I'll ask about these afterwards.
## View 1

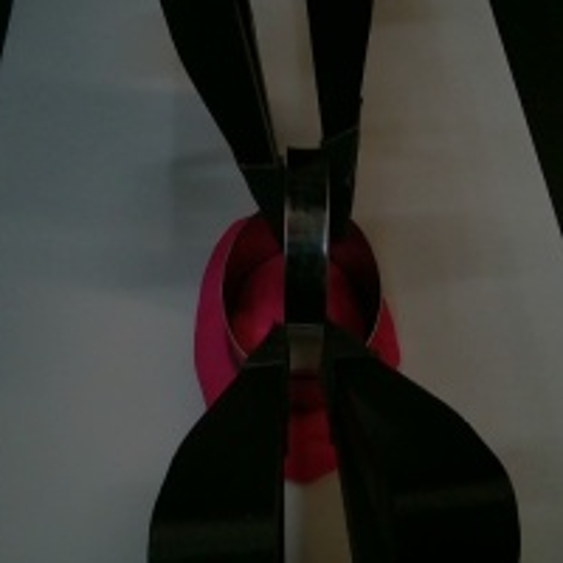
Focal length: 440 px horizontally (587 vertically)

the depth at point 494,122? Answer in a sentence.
In this image, the depth of point 494,122 is roughly 0.17 metres.
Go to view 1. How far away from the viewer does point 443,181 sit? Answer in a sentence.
Seen from the camera, point 443,181 lies at a depth of 0.17 metres.
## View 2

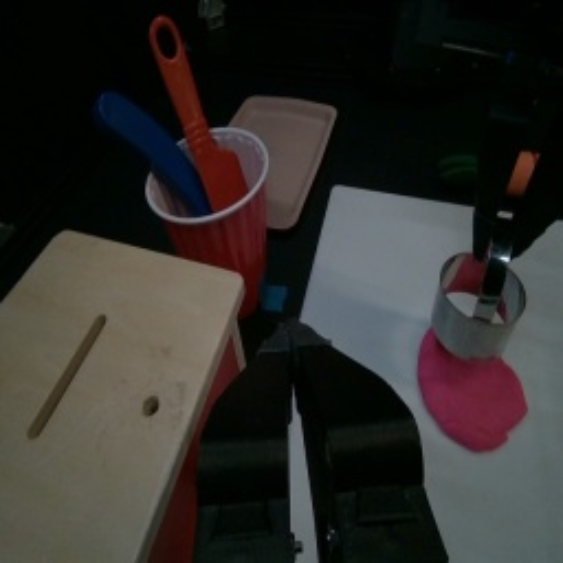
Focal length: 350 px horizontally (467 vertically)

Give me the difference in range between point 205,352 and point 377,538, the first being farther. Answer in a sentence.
The additional distance from the camera to point 205,352, beyond point 377,538, is 0.12 metres.
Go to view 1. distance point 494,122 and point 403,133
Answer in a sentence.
From point 494,122 to point 403,133 it is 0.04 metres.
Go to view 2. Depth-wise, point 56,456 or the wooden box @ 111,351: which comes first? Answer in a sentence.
Of point 56,456 and the wooden box @ 111,351, the shallower in depth is point 56,456.
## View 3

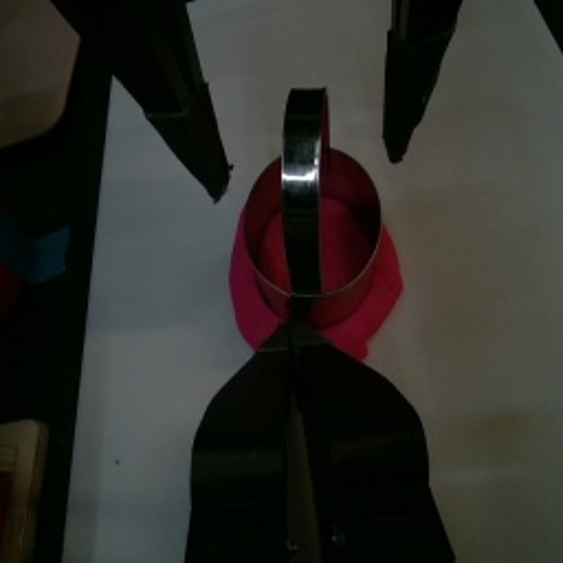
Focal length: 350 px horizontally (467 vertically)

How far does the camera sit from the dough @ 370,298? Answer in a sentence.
Looking through the camera, the dough @ 370,298 is about 0.14 metres away.
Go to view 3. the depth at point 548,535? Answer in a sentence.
Point 548,535 has a depth from the camera of 0.12 metres.
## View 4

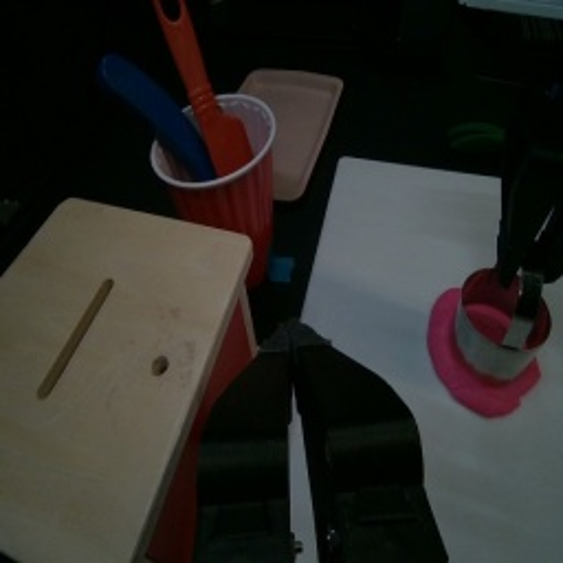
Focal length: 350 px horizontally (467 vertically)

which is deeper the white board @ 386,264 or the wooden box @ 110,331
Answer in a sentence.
Given the white board @ 386,264 and the wooden box @ 110,331, the farther one from the lens is the white board.
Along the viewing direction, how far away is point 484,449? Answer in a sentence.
Point 484,449 sits 0.23 metres from the camera.
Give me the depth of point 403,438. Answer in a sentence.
In this image, the depth of point 403,438 is roughly 0.07 metres.
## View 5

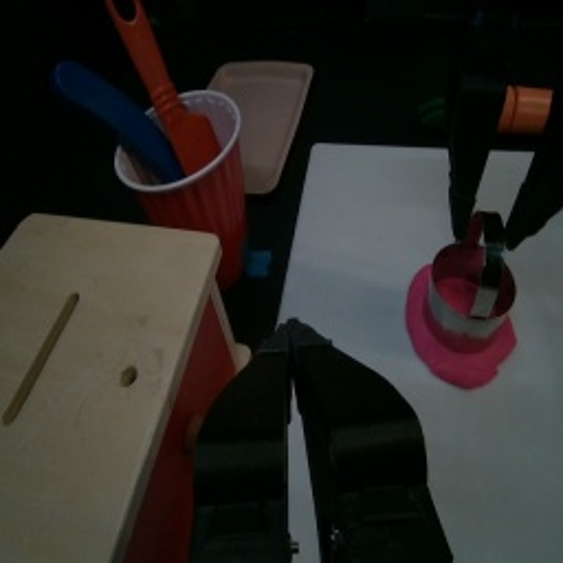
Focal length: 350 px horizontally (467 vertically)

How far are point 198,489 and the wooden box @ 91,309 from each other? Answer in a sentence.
distance from point 198,489 to the wooden box @ 91,309 is roughly 0.14 metres
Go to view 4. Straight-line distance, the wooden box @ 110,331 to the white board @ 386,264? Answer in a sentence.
The wooden box @ 110,331 and the white board @ 386,264 are 0.23 metres apart.
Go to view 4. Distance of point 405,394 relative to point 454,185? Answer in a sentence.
The straight-line distance between point 454,185 and point 405,394 is 0.19 metres.
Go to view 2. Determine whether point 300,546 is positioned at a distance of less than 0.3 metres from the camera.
yes
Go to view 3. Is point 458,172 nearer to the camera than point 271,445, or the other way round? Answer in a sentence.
Comparing how far point 271,445 and point 458,172 are from the camera, the nearer is point 271,445.
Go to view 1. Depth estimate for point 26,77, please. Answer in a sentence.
Point 26,77 appears at a camera distance of 0.18 metres.
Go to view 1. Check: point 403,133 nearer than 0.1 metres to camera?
no
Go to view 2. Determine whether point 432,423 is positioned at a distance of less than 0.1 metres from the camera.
no
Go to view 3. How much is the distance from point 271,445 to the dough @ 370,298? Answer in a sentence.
A straight line from point 271,445 to the dough @ 370,298 would be 0.08 metres long.
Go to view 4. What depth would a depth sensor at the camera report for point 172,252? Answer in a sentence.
From the lens, point 172,252 is about 0.20 metres away.
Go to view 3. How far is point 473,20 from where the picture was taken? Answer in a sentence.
In camera coordinates, point 473,20 has a depth of 0.20 metres.
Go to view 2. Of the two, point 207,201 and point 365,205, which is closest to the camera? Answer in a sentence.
Point 207,201 and point 365,205 differ in depth, and the closer of them is point 207,201.
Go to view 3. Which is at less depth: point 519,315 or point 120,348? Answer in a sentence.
Of point 519,315 and point 120,348, the one in front from the camera's view is point 519,315.
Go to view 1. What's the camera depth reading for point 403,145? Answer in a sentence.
The camera sees point 403,145 at a depth of 0.17 metres.
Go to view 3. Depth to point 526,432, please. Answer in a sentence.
Looking through the camera, point 526,432 is about 0.13 metres away.
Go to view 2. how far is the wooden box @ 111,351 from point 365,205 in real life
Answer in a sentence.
The distance separating point 365,205 and the wooden box @ 111,351 is roughly 0.29 metres.
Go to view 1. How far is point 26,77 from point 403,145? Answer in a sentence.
As the crow flies, point 26,77 to point 403,145 is 0.15 metres.
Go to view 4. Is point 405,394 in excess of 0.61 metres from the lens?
no
